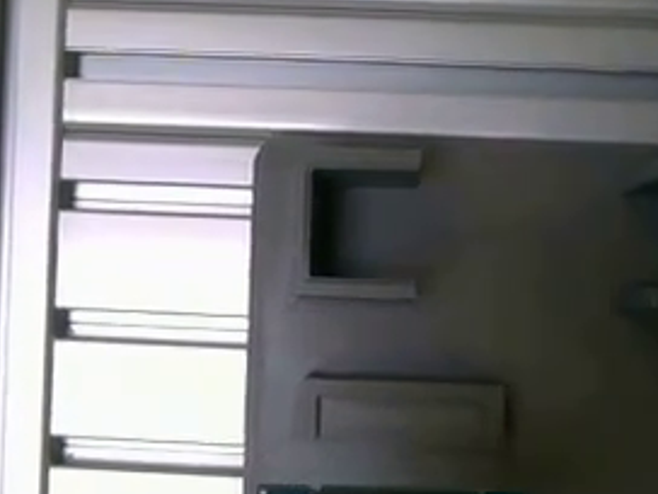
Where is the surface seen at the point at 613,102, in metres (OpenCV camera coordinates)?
(0.085, -0.042, 0.290)

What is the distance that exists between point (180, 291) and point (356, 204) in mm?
60

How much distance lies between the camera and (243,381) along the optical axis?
29.1 cm

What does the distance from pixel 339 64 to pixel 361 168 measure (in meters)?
0.056

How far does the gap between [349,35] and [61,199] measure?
4.00 inches

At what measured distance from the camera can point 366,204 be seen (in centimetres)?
28.7

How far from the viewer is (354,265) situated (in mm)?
285

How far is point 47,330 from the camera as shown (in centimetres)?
29.4

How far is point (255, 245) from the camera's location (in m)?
0.287

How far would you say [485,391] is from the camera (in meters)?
0.271

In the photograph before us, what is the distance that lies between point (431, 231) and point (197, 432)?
0.094 metres

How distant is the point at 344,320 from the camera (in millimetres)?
284

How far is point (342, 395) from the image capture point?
0.895 ft

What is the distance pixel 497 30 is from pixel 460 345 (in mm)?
95

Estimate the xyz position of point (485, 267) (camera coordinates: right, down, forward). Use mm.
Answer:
(46, 6, 284)

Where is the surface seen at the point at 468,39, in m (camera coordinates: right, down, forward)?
(0.042, -0.062, 0.294)

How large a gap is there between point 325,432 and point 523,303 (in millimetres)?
70

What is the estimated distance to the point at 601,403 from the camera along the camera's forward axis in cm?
28.1
